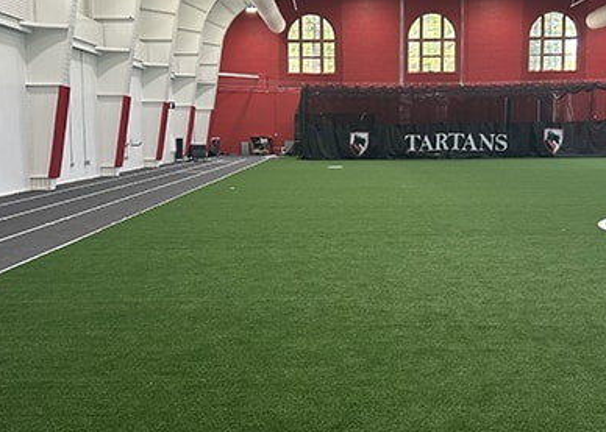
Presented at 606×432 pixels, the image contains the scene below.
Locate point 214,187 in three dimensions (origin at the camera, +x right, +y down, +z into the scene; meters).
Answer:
(-2.35, -0.76, 19.67)

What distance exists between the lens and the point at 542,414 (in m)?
3.81

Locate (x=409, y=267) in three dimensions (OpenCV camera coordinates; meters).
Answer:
(1.18, 0.57, 7.92)

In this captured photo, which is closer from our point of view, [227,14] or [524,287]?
[524,287]

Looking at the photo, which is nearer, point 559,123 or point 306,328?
point 306,328

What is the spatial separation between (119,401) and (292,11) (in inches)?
1573

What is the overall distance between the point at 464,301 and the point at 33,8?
16120 mm

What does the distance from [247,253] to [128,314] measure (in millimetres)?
3008

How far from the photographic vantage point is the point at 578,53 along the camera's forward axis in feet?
137

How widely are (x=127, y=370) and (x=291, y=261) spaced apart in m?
3.88

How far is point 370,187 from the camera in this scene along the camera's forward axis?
18739 mm

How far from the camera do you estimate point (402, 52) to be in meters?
41.8

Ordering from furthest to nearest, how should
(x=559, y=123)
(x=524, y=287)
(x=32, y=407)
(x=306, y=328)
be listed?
(x=559, y=123), (x=524, y=287), (x=306, y=328), (x=32, y=407)

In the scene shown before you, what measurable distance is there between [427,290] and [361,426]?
3.19 meters

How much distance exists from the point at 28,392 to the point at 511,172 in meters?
21.5

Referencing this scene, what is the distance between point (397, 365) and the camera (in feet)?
15.3

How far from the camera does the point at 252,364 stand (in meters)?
4.79

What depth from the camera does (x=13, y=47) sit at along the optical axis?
1845 centimetres

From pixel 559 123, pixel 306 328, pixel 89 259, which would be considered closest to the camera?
pixel 306 328

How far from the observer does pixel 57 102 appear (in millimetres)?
19133

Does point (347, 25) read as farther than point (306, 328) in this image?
Yes

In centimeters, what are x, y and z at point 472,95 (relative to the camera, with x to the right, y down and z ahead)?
(815, -577, 3441)

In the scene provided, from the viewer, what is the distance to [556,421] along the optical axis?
146 inches
